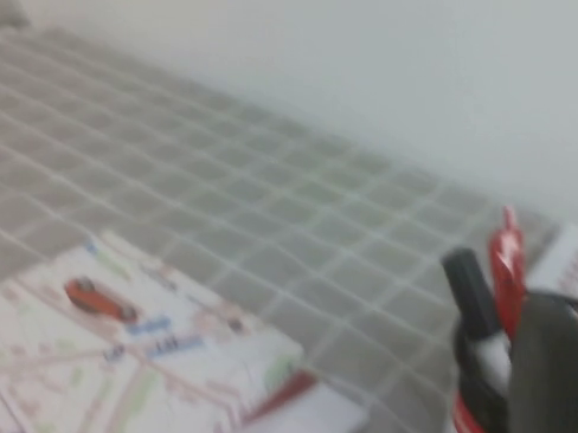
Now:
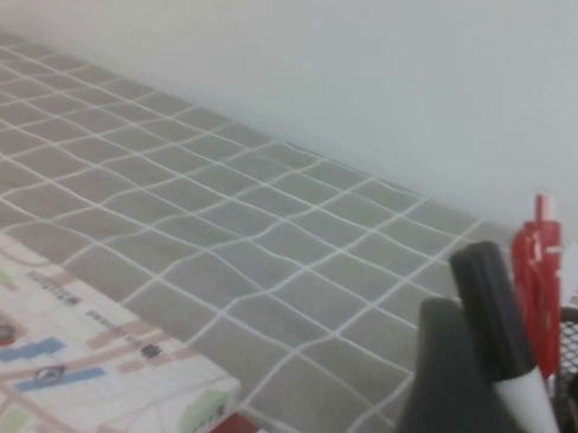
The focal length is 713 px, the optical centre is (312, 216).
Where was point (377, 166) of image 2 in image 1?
[404, 154]
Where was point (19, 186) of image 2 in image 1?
[112, 188]
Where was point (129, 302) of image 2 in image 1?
[214, 286]
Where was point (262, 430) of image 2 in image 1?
[321, 382]
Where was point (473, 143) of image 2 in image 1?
[485, 137]
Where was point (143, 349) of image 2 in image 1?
[230, 323]
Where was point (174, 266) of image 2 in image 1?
[243, 255]
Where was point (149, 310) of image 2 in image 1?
[229, 292]
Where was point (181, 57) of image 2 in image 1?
[230, 59]
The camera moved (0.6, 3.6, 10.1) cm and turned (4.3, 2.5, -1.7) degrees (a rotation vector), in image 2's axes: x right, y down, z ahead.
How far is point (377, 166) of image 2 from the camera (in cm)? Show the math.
In image 1: (404, 154)
Lens distortion: small
Without the rotation = (404, 154) rotated by (-4.3, -2.5, 1.7) degrees = (373, 210)
Parallax in y = 210 - 166 = 44 px
Pixels from centre = 210 - 216 = -6 px
Depth = (focal length * move down - pixels from centre * move ahead) / parallax = (713 * 3.6 - (-6) * 10.1) / 44 = (2566.8 - (-60.6)) / 44 = 2627.4 / 44 = 59.7 cm
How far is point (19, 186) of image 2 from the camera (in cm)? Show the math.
In image 1: (112, 188)
Lens distortion: small
Without the rotation = (112, 188) rotated by (-4.3, -2.5, 1.7) degrees = (78, 235)
Parallax in x = 78 - 19 = 59 px
Pixels from centre = 78 - 312 = -234 px
Depth = (focal length * move right - pixels from centre * move ahead) / parallax = (713 * 0.6 - (-234) * 10.1) / 59 = (427.8 - (-2363.4)) / 59 = 2791.2 / 59 = 47.3 cm
